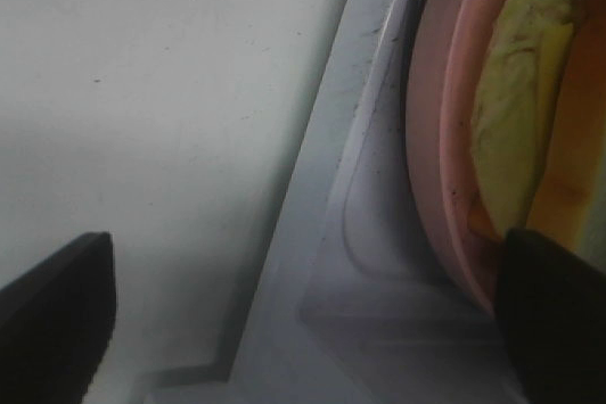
Your fingertips get to the sandwich at (581, 101) if you move the hand 0.11 m to the right, 0.00 m up and 0.10 m forward.
